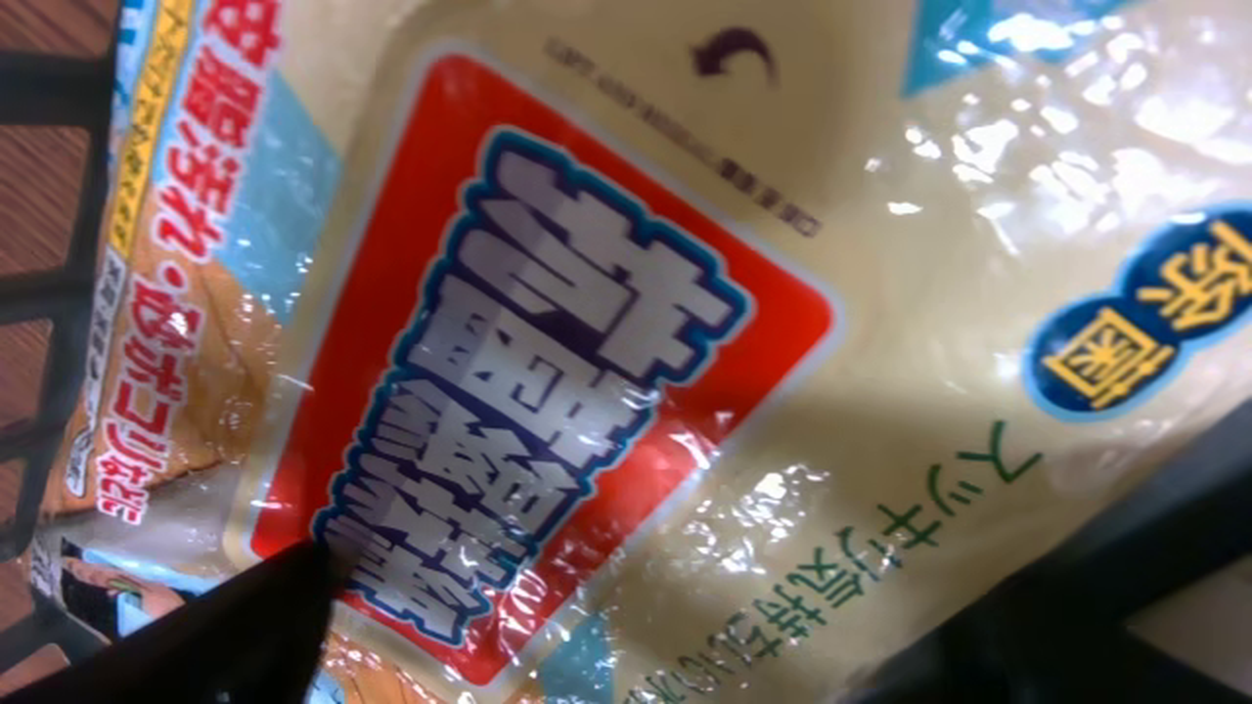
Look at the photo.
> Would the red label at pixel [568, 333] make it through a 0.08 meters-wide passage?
Yes
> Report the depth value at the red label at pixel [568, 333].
~0.066 meters
